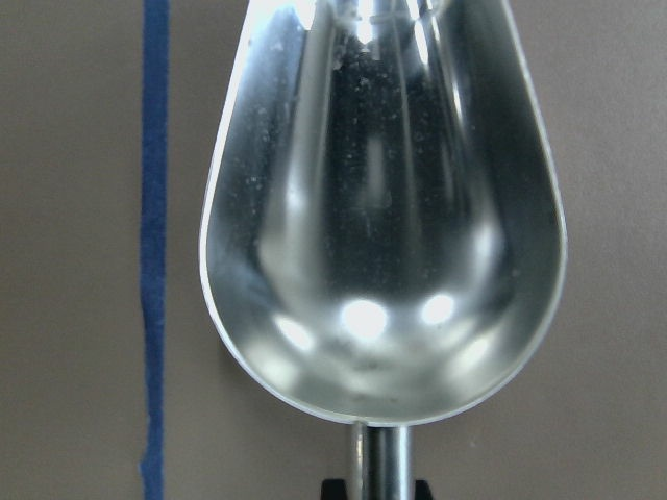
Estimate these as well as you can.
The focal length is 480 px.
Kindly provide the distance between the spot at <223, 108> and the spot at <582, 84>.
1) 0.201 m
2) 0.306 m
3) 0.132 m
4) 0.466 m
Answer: 3) 0.132 m
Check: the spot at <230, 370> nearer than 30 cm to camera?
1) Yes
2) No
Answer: 1) Yes
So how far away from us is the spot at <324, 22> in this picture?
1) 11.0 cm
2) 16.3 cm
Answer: 2) 16.3 cm
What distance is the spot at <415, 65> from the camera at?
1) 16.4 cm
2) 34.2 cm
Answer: 1) 16.4 cm
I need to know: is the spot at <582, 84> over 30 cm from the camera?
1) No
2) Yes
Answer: 1) No
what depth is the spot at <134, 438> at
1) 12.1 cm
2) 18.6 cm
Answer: 2) 18.6 cm
